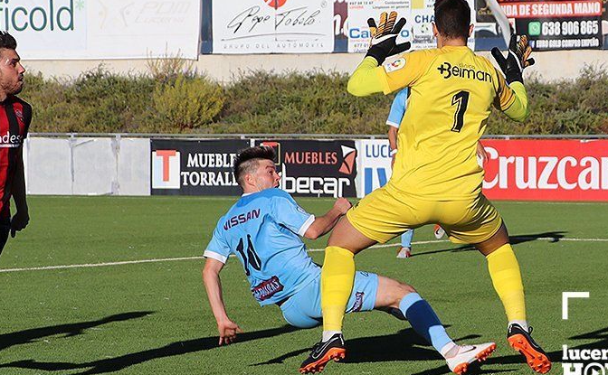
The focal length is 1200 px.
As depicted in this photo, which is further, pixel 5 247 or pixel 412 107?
pixel 5 247

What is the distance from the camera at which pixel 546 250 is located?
52.4 ft

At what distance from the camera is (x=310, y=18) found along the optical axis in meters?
36.8

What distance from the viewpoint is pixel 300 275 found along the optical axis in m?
7.24

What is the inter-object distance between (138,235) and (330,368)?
11440mm

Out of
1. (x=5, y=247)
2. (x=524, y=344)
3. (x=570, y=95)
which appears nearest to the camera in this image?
(x=524, y=344)

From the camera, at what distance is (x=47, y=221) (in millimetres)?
21361

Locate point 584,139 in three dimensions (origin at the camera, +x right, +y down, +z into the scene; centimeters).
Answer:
(627, -107, 2694)

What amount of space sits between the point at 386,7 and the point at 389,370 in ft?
94.1

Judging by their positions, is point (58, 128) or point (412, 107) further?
point (58, 128)

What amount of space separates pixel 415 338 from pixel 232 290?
3463 mm

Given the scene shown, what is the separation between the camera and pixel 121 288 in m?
12.2

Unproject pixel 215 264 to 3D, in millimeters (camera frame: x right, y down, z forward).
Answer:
(-547, 477, 7423)

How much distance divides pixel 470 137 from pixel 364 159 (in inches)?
831

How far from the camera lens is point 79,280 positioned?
1286cm

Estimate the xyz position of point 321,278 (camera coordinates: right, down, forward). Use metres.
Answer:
(0.10, 0.53, 6.98)

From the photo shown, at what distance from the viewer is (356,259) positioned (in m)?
14.6

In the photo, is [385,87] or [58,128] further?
[58,128]

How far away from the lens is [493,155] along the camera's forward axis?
27.3 meters

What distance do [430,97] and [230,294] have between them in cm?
535

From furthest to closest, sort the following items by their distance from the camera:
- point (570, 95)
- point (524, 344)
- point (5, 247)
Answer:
point (570, 95) → point (5, 247) → point (524, 344)

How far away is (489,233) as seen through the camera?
280 inches

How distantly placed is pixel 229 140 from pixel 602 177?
8533mm
